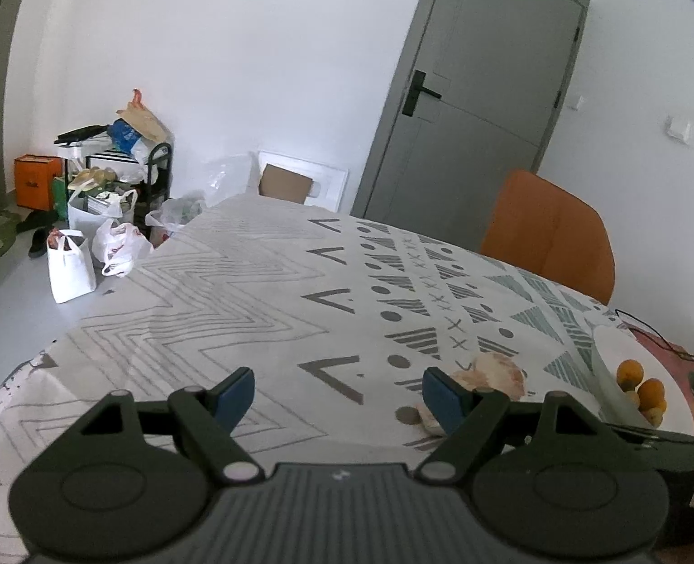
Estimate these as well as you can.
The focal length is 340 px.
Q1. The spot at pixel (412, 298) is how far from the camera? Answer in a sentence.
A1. Measured from the camera, the spot at pixel (412, 298) is 0.32 m away.

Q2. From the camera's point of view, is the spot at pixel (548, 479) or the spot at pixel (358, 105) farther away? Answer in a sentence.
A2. In this photo, of the spot at pixel (358, 105) and the spot at pixel (548, 479), the more distant one is the spot at pixel (358, 105).

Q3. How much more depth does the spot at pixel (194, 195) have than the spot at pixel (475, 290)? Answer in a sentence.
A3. Behind the spot at pixel (475, 290), at a greater camera distance, sits the spot at pixel (194, 195), by 1.13 m.

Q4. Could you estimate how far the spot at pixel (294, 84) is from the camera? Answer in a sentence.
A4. Measured from the camera, the spot at pixel (294, 84) is 1.38 m away.

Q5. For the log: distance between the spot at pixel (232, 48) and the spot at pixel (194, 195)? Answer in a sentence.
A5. The actual distance between the spot at pixel (232, 48) and the spot at pixel (194, 195) is close to 0.77 m.

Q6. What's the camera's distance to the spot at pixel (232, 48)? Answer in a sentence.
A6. The spot at pixel (232, 48) sits 1.27 m from the camera.

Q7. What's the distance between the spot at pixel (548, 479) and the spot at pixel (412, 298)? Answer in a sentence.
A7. The actual distance between the spot at pixel (548, 479) and the spot at pixel (412, 298) is close to 0.28 m.

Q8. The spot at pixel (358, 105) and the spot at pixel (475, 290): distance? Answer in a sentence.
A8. The distance from the spot at pixel (358, 105) to the spot at pixel (475, 290) is 1.35 m.

